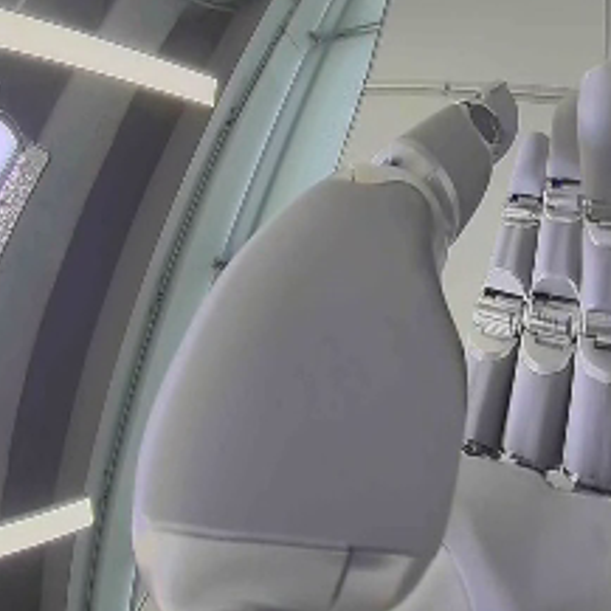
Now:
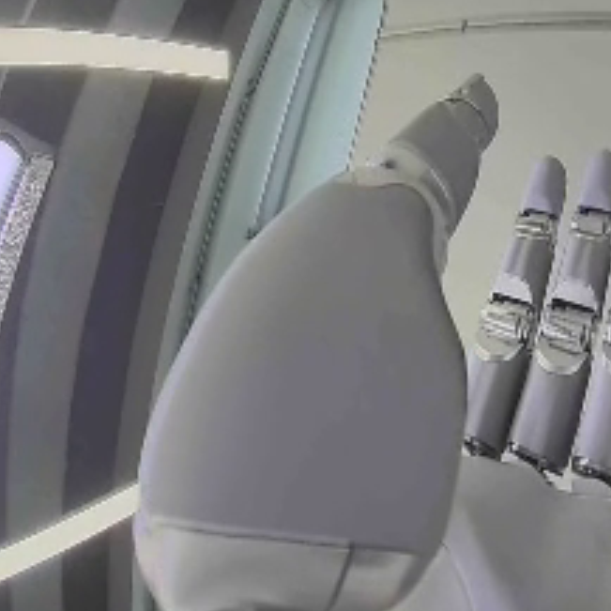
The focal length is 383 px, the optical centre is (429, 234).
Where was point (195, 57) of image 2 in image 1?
[182, 77]
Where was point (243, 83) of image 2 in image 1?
[226, 110]
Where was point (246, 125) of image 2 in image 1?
[224, 153]
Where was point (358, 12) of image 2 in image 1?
[345, 60]
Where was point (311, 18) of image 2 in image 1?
[298, 58]
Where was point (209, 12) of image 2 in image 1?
[199, 36]
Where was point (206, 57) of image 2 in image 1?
[193, 79]
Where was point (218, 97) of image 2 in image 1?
[200, 120]
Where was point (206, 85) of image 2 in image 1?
[189, 107]
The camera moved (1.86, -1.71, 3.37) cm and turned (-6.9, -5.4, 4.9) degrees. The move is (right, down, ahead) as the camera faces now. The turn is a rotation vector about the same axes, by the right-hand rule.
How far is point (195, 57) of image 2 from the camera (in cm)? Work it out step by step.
Same point in image 1: (182, 77)
Lens distortion: too large to triangulate
Estimated depth ≈ 121.7 cm
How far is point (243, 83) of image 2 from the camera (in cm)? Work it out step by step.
Same point in image 1: (226, 110)
Lens distortion: too large to triangulate
Estimated depth ≈ 167.3 cm
